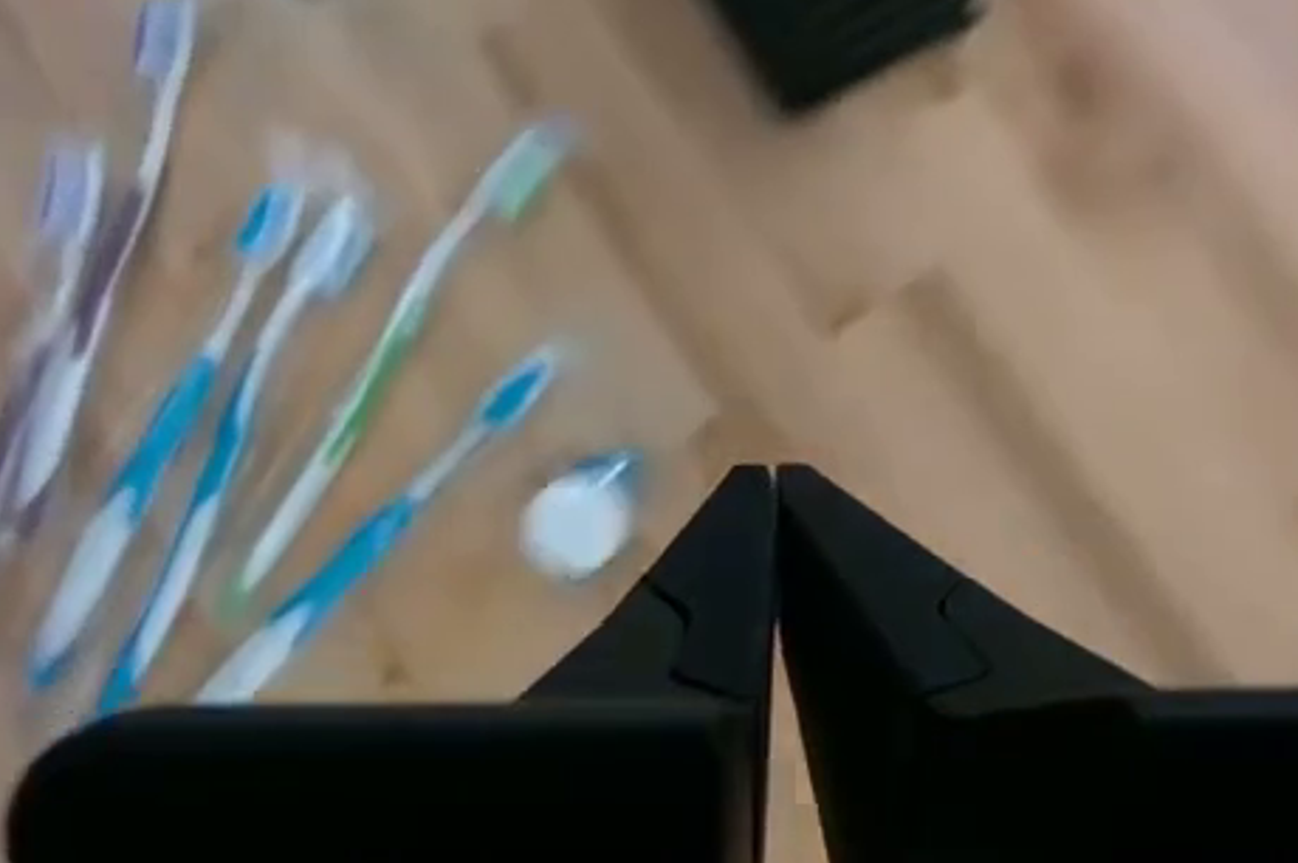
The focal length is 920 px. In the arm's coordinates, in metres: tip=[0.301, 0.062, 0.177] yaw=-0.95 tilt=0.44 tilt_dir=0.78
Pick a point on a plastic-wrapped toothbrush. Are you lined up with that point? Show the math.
Plastic-wrapped toothbrush: pixel (340, 246)
Spot straight below the gripper: (777, 456)
Offset right in the picture ≈ -0.146 m
Offset up in the picture ≈ 0.070 m
Picture right, in the arm's axes = (cos(yaw), sin(yaw)) = (cos(-0.95), sin(-0.95)) = (0.582, -0.813)
Picture up, in the arm's axes = (-sin(yaw), cos(yaw)) = (0.813, 0.582)
Move = offset right × picture right + offset up × picture up = -0.146 × (0.582, -0.813) + 0.070 × (0.813, 0.582) = (-0.028, 0.159) m
Target = tip + move = (0.301, 0.062) + (-0.028, 0.159) = (0.273, 0.221) m
Length of the move = √((-0.028)² + 0.159²) = 0.161 m
Lined up (within 0.02 m)? 0.161 ≥ 0.02, so no
